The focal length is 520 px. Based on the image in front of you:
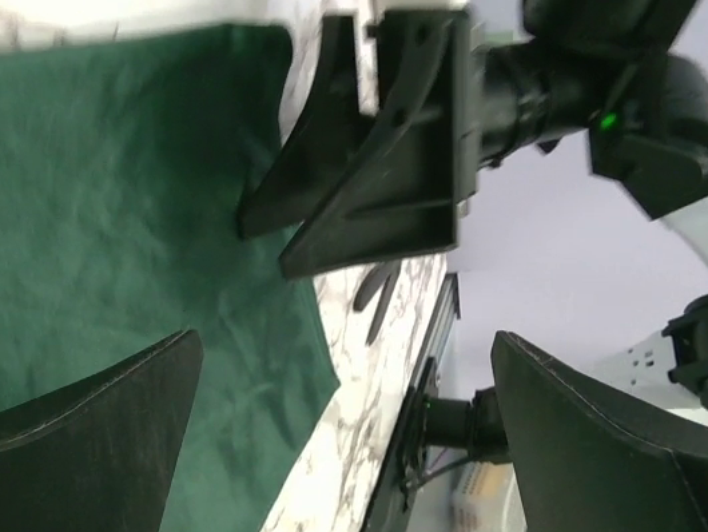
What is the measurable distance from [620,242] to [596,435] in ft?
2.659

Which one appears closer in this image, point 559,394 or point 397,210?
point 559,394

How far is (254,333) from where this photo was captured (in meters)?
0.284

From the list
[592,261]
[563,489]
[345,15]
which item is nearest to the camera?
[563,489]

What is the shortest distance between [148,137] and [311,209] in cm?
9.5

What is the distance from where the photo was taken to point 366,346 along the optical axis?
0.474 metres

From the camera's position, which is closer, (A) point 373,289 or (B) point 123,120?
(B) point 123,120

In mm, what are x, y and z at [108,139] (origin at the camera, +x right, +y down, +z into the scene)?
(-87, -45, 188)

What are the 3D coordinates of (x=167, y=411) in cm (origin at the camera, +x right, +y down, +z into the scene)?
(-4.5, 3.5, 12.5)

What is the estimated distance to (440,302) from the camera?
81.0cm

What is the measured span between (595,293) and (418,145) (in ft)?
2.397

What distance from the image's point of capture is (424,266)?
0.702 m

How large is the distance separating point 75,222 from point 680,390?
479 millimetres

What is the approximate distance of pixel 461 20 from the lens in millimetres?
200

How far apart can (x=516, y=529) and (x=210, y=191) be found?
93.2cm

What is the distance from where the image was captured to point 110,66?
0.189 meters

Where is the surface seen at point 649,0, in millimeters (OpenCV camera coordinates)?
(136, -122, 237)

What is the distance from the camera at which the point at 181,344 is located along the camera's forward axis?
135mm

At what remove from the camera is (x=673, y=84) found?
269mm

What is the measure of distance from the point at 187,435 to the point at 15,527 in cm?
16.7

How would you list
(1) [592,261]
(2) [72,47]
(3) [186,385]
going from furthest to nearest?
(1) [592,261] > (2) [72,47] > (3) [186,385]

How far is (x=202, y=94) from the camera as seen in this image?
0.764ft
